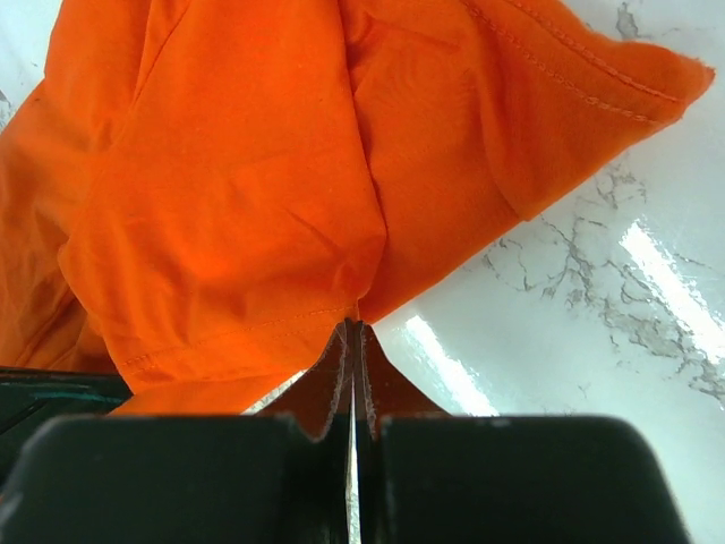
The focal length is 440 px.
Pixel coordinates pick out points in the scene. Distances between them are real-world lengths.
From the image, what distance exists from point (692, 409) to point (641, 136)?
88 mm

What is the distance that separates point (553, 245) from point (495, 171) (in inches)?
1.25

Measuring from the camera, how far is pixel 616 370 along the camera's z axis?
14.8 centimetres

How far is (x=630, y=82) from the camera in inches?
4.78

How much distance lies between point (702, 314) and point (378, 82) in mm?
130

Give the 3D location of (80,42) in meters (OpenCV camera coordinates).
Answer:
(-0.126, -0.104, 0.198)

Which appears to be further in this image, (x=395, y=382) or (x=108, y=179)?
(x=108, y=179)

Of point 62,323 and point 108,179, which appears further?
point 62,323

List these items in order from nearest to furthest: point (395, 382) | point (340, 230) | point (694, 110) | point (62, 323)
point (395, 382) < point (694, 110) < point (340, 230) < point (62, 323)

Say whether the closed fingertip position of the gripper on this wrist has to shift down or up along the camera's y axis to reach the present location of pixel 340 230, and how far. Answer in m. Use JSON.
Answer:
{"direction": "up", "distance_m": 0.038}

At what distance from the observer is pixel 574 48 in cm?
12.7

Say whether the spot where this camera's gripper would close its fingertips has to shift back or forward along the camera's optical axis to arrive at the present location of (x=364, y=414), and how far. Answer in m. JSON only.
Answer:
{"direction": "back", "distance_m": 0.071}

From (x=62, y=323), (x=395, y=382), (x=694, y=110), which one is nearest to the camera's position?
(x=395, y=382)

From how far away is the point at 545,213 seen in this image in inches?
5.88

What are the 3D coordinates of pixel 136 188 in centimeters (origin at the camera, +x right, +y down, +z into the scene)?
(-10.4, -3.9, 20.5)

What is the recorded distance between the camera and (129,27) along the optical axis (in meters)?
0.188

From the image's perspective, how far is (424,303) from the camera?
17.3 centimetres

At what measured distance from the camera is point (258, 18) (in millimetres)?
164

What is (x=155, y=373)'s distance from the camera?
8.82 inches

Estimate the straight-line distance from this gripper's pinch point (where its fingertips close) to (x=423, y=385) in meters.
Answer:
0.048

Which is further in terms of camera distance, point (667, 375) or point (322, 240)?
point (322, 240)

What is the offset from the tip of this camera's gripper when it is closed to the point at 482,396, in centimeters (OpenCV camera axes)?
(4.9, 2.6, 2.0)

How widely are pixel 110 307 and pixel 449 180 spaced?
0.570 ft

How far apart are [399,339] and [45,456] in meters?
0.153

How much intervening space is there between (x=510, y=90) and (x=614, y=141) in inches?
1.41

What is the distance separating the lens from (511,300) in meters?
0.159

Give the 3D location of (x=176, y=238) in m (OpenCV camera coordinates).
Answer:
(-0.086, -0.016, 0.206)
